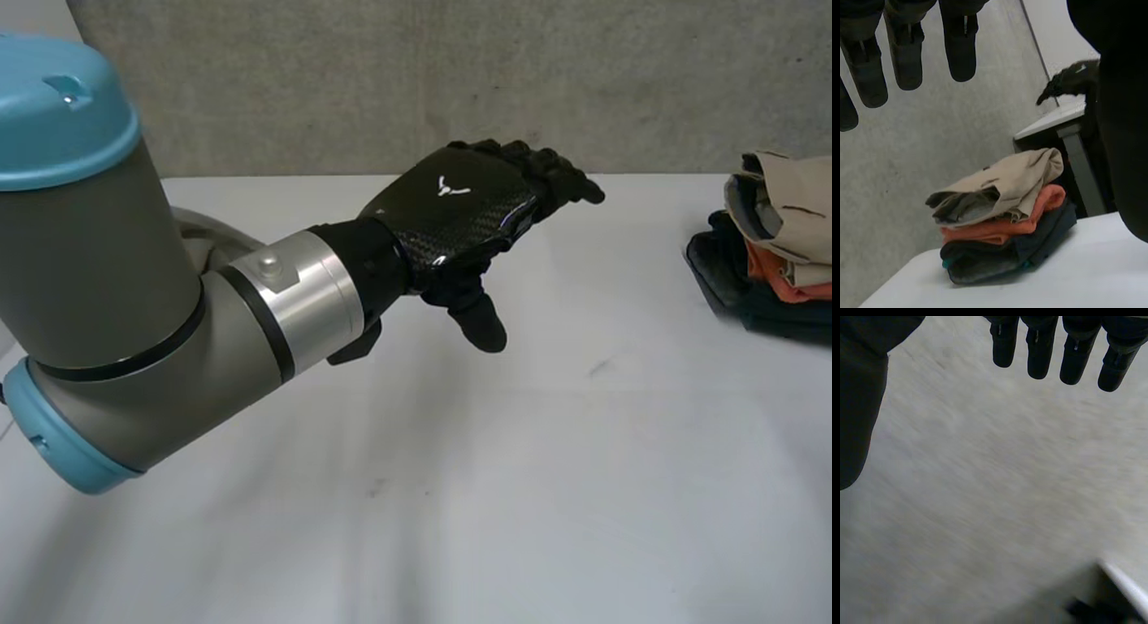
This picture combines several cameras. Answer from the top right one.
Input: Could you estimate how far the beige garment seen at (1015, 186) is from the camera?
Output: ~52.8 centimetres
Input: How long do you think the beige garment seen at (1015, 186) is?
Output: ~27.8 centimetres
